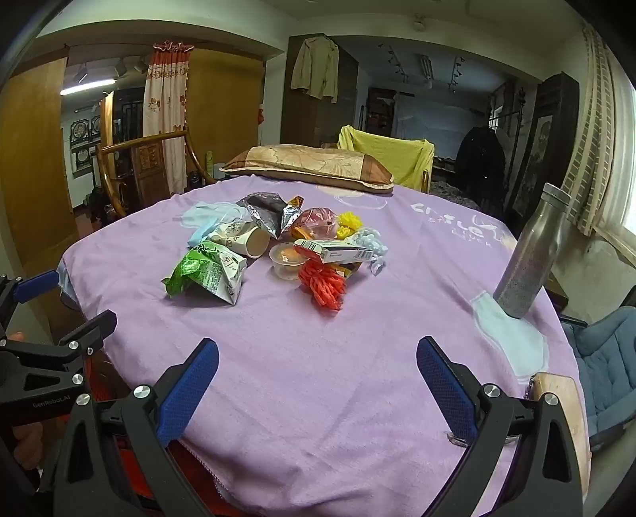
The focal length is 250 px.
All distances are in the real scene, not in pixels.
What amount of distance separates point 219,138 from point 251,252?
228.9cm

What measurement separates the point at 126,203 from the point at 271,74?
2.487 m

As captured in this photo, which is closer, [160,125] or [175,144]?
[160,125]

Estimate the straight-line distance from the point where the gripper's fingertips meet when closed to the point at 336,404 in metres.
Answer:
0.090

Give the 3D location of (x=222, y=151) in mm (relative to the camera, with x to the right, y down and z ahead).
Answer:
(-977, -1218, 2133)

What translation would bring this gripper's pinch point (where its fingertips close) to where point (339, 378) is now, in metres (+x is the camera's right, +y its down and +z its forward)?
(0.017, 0.059, 0.076)

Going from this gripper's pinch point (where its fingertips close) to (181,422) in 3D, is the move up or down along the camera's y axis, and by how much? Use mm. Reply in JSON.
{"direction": "down", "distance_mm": 17}

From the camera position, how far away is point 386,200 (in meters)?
0.698

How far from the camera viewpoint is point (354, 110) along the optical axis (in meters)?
3.153

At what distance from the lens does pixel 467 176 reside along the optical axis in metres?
2.051

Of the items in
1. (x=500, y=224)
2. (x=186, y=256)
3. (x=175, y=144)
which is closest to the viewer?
(x=186, y=256)

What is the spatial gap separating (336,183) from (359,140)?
2.502 ft

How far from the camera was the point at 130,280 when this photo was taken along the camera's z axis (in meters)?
0.273

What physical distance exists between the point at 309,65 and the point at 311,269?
257.5 centimetres

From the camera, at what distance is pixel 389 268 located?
1.221ft

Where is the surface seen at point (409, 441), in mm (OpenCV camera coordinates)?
(70, 132, 147)

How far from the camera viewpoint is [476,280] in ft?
1.168

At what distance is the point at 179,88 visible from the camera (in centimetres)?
132.7

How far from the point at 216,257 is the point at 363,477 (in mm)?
261

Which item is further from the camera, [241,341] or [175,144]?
[175,144]

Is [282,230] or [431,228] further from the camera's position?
[431,228]

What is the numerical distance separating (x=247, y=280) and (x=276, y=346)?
118mm

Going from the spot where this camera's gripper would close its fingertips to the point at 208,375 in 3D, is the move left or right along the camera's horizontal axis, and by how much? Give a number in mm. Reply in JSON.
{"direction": "left", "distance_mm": 51}

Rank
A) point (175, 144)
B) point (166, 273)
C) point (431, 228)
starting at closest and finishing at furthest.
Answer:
point (166, 273) → point (431, 228) → point (175, 144)

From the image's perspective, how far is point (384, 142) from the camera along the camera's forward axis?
4.134 feet

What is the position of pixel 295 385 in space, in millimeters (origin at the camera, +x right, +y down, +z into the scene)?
(-20, 98, 194)

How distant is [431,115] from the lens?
3.825 m
